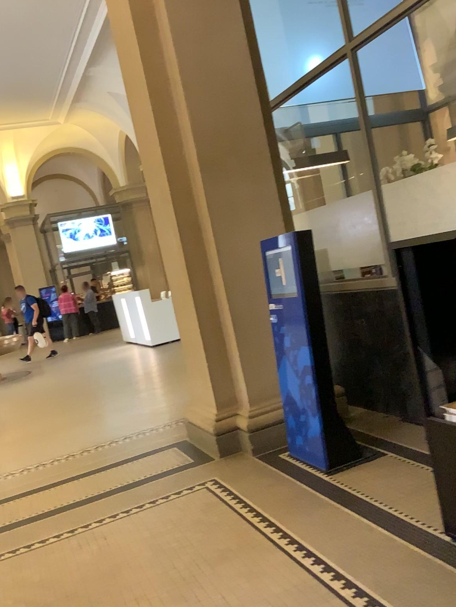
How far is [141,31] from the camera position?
4313 mm

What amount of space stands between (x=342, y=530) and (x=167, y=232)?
2456 millimetres

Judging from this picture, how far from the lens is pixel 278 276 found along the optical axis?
366 cm

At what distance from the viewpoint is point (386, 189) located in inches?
161

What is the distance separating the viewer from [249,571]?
8.53 feet

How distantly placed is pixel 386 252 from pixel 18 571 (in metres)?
2.86

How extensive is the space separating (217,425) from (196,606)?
6.59 ft

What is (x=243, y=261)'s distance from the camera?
4301mm

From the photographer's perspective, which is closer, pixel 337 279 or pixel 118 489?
pixel 118 489

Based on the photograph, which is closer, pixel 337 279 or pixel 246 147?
pixel 246 147

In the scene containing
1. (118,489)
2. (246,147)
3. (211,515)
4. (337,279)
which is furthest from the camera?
(337,279)

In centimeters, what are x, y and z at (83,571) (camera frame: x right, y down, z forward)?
(-69, 128, 294)

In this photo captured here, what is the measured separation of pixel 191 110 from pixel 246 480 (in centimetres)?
244

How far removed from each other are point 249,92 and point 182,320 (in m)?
1.67

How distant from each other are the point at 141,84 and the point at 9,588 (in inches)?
130

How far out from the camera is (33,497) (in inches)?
166

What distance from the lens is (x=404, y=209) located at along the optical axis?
3.88 meters

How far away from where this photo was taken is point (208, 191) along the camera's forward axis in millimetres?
4207

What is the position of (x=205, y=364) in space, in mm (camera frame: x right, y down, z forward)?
(-160, 433, 4414)

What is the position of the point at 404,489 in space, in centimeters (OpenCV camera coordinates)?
(89, 94, 309)

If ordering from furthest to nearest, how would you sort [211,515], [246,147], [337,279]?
[337,279] > [246,147] > [211,515]

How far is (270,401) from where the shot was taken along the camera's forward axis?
4.19m
